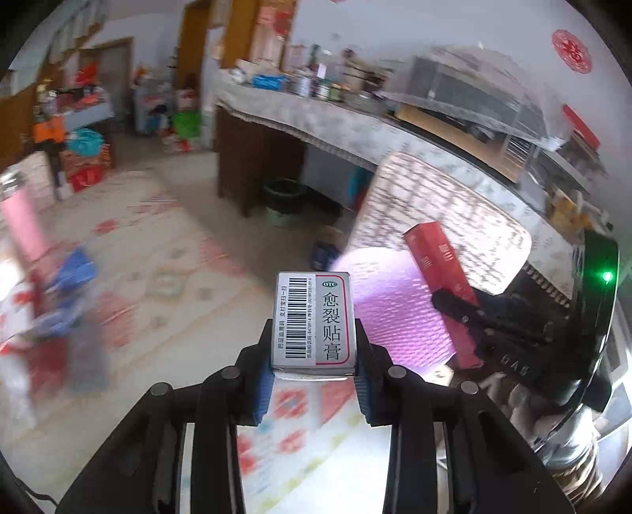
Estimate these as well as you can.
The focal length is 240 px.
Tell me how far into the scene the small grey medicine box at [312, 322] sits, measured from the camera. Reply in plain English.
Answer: Its depth is about 0.100 meters.
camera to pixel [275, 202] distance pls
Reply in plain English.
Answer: I'd estimate 1.452 meters.
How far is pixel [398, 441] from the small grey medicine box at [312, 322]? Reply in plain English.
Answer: Close to 0.061 meters.
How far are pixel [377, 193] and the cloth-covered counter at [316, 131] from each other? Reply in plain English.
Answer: ~0.566 meters
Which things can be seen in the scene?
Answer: Gripper, small box, patterned tablecloth, chair, long counter, pink bottle, red box, wall decoration
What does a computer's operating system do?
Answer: It manages the computer's hardware and lets other programs run.
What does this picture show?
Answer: A black gripper holds a small box with a barcode above a patterned tablecloth in a cluttered room, while another black device with a green light sits at the right.
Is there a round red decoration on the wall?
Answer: Yes, there is.
